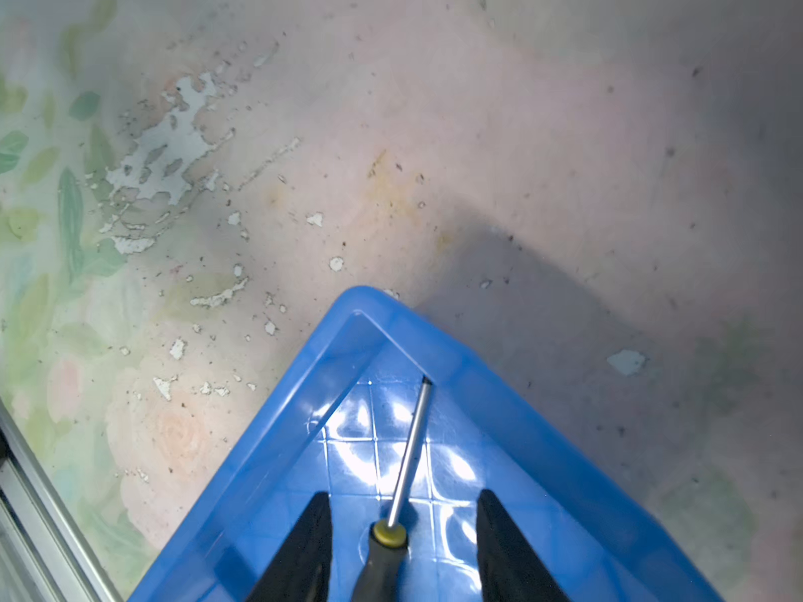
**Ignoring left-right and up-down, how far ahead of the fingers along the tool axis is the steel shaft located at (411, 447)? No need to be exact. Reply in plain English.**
The axial distance from the jaws to the steel shaft located at (411, 447) is 5 cm.

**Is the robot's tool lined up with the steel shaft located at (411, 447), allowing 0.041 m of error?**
Yes.

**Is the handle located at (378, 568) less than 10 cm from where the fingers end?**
Yes.

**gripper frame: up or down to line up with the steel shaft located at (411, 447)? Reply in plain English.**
For pointing at the steel shaft located at (411, 447), the required vertical shift in the tool frame is down.

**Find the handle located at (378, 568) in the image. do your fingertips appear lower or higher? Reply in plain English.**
The fingertips are higher in the image.

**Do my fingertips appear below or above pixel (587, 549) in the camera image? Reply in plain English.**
The fingertips appear above pixel (587, 549) in the camera image.

